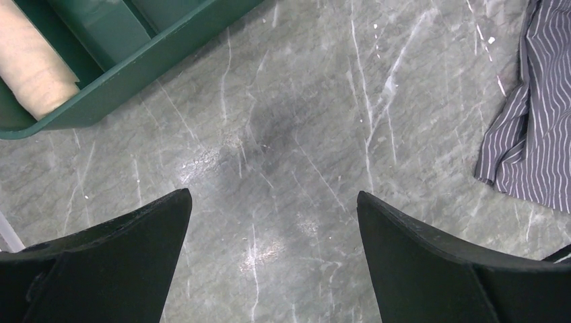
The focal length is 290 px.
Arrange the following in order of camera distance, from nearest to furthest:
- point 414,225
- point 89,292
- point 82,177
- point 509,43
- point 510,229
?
1. point 89,292
2. point 414,225
3. point 82,177
4. point 509,43
5. point 510,229

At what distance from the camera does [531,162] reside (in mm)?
322

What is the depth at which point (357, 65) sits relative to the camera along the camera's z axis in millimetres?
293

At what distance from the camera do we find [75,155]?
27.4 centimetres

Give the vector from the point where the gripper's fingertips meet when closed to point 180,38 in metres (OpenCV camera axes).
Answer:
(-0.071, -0.110, 0.064)

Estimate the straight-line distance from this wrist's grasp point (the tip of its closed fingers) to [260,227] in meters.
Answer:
0.158

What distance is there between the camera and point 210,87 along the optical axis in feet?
0.919

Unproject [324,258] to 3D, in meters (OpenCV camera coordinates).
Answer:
(0.042, 0.101, 0.308)

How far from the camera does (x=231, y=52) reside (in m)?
0.279

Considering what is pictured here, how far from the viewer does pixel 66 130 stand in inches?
10.66

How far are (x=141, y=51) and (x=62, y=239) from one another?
0.489 ft

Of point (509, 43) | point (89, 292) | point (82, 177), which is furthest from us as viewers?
point (509, 43)

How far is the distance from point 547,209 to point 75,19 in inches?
20.82

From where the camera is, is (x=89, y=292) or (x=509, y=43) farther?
(x=509, y=43)

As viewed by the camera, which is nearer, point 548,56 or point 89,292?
point 89,292

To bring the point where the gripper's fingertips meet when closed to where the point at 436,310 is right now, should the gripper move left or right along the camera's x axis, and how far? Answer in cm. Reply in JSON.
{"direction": "right", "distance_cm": 4.4}

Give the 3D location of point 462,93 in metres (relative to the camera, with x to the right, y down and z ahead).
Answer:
(0.189, -0.075, 0.306)

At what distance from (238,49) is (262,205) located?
155 millimetres

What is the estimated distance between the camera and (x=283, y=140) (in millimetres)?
292

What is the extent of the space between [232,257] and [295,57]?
211 mm

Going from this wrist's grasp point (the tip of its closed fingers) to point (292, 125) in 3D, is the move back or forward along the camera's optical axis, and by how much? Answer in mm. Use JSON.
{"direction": "forward", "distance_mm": 142}

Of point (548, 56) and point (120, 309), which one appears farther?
point (548, 56)

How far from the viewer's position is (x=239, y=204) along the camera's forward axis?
0.964ft

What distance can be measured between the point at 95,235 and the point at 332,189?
0.241 meters

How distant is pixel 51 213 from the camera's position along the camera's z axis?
0.907ft

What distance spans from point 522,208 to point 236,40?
0.362 meters

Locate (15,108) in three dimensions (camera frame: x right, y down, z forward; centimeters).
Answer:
(-20.6, -4.2, 22.0)
